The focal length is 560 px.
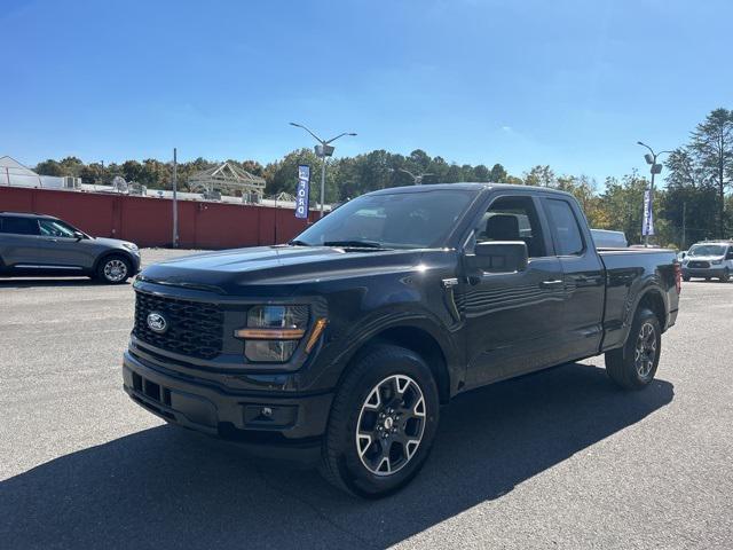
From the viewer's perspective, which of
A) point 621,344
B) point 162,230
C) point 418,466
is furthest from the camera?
point 162,230

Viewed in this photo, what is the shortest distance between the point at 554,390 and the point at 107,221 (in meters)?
32.3

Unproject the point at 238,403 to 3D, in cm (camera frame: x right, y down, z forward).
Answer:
(-65, 66, 286)

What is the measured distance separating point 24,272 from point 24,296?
2.07m

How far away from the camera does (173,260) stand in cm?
370

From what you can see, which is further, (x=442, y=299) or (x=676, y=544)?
(x=442, y=299)

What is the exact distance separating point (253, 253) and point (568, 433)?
285 centimetres

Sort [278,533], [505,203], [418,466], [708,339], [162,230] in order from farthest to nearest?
1. [162,230]
2. [708,339]
3. [505,203]
4. [418,466]
5. [278,533]

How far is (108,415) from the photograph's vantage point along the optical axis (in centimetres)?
451

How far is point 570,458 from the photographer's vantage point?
3.95 m

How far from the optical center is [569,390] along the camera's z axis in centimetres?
577

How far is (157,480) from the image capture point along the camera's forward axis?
3410 millimetres

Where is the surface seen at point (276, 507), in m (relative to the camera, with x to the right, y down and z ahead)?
(-0.51, 1.30, 3.15)

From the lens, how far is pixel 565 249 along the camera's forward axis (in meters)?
4.81

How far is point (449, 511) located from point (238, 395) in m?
1.36

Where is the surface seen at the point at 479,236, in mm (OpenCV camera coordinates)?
(840, -286, 4168)

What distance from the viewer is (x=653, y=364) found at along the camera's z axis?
593 centimetres

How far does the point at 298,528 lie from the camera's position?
9.60 feet

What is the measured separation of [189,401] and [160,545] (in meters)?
0.70

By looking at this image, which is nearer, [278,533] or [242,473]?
[278,533]

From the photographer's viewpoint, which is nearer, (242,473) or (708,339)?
(242,473)

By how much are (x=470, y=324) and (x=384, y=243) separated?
87cm

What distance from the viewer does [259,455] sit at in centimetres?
287
